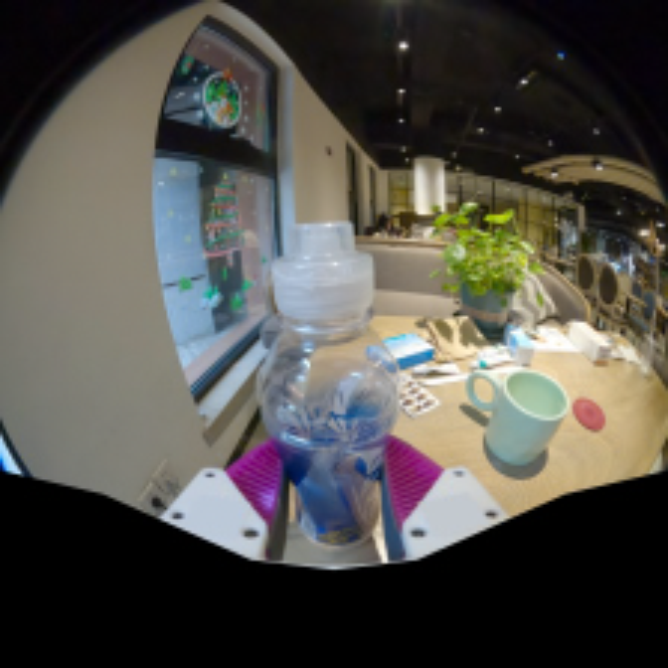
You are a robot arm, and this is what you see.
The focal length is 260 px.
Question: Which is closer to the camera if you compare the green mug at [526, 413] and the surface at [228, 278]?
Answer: The green mug at [526, 413].

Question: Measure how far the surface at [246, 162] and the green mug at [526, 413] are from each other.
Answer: ~155.8 centimetres.

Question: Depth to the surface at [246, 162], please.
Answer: ~115.2 centimetres.

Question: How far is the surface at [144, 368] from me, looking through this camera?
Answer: ~54.2 centimetres.

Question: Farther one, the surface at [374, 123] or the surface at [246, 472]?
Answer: The surface at [374, 123].

